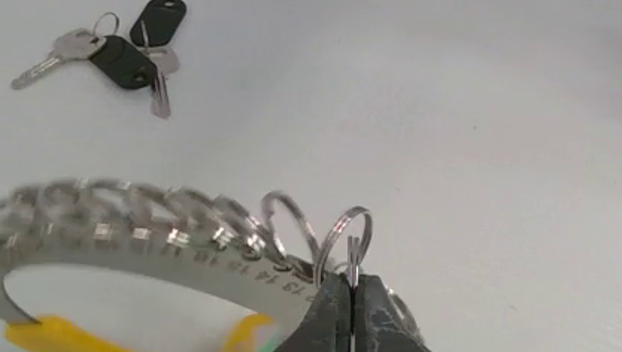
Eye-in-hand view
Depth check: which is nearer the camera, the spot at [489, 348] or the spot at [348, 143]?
the spot at [489, 348]
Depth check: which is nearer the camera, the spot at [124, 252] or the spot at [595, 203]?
the spot at [124, 252]
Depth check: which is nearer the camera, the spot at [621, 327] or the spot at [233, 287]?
the spot at [233, 287]
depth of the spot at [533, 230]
about 29.5 centimetres
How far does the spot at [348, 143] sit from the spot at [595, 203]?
about 12.8 centimetres
